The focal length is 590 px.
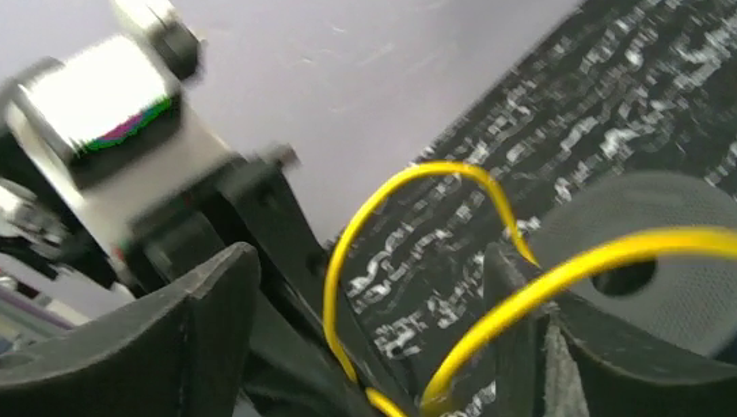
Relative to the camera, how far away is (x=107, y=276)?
12.96 inches

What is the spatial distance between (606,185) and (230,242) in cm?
40.9

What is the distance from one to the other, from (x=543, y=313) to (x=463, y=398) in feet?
1.642

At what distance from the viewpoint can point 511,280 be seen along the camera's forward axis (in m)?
0.118

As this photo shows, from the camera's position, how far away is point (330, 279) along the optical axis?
22.2 centimetres

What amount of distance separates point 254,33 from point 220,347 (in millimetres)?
688

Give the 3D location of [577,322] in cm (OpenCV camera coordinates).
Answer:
(3.2, 1.7, 8.9)

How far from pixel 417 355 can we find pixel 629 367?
58.8cm

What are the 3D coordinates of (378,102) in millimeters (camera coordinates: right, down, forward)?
(15, -154, 852)

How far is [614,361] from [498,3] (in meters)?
0.859

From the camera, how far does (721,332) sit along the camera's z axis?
0.389 metres

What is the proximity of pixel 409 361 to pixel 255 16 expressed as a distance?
1.509 feet

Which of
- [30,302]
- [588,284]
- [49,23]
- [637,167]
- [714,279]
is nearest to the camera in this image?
[714,279]

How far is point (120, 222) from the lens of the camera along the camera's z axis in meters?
0.205

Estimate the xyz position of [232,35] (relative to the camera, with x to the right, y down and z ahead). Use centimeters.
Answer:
(-17.0, -21.7, 74.3)

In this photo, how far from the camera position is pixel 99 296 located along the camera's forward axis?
0.811 m

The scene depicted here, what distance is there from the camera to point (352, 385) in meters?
0.210

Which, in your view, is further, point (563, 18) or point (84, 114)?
point (563, 18)

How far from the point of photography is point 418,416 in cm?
21.1

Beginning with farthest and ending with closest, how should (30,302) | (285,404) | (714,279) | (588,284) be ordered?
(30,302)
(588,284)
(714,279)
(285,404)

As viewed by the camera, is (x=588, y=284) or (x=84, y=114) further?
(x=588, y=284)

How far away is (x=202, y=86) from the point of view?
75.7 cm

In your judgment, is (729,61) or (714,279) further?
(729,61)
